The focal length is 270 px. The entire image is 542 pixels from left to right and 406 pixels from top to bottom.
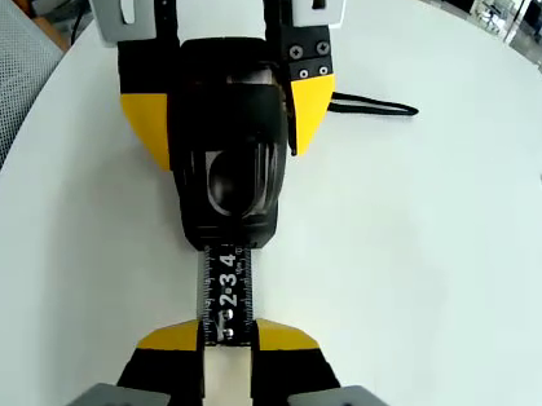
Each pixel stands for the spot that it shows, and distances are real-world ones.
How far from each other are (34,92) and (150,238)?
0.744ft

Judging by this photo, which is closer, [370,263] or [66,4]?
[370,263]

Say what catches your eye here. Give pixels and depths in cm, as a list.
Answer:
- case (234, 164): 8.9 cm

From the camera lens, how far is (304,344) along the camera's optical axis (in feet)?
0.28

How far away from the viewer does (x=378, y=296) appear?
13.8 centimetres

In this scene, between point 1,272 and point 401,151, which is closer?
point 1,272

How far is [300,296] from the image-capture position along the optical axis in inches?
5.29

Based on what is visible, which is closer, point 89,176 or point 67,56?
point 89,176

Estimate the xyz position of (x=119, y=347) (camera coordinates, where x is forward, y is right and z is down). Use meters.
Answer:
(0.110, -0.074, 0.075)

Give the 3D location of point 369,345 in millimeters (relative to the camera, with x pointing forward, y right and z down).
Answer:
(126, 55, 75)

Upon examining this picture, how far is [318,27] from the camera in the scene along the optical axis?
0.301ft

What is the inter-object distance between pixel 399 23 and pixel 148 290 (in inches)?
16.97

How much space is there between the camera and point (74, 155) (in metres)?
0.15

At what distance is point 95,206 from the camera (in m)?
0.14

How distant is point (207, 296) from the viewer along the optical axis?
11.7cm

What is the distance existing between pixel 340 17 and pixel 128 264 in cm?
15.6

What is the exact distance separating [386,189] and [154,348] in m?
0.16

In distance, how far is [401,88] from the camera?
0.22m
